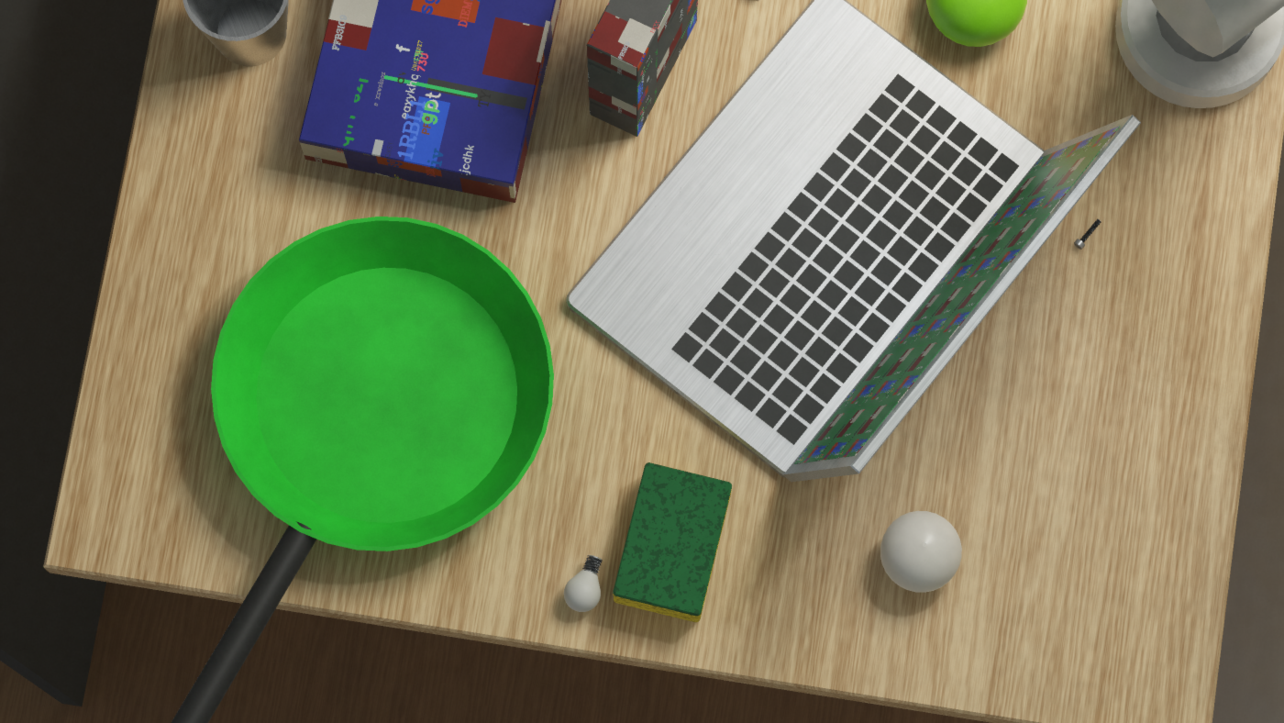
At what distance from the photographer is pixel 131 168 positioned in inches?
93.70

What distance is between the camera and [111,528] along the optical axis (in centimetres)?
232.2

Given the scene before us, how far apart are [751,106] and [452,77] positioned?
0.716 ft

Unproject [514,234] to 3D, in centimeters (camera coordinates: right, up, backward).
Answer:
(-9.2, 9.2, -237.0)

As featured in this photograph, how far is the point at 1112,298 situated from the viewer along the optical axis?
2361 millimetres

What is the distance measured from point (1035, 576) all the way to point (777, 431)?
8.22 inches

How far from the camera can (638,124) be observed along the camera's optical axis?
7.744 ft

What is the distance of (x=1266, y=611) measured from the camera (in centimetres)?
254.9

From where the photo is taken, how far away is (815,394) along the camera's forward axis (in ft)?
7.65

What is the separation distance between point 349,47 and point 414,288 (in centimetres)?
17.8

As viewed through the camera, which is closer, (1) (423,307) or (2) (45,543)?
(1) (423,307)

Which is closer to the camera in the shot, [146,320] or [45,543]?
[146,320]

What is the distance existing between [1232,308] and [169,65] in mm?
790

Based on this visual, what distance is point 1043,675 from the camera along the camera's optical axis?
7.550 feet

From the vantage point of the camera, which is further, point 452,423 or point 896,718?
point 896,718

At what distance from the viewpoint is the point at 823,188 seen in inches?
93.10

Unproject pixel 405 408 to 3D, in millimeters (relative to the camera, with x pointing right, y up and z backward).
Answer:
(-168, -34, -2338)
